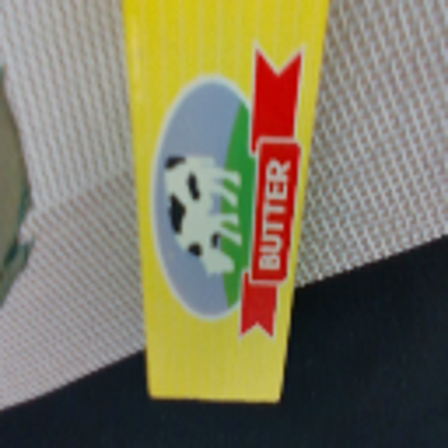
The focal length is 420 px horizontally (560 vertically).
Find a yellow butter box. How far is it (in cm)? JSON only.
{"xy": [225, 92], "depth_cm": 8.6}
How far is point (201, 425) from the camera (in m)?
0.164
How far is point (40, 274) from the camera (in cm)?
13.5
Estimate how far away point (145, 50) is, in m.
0.081
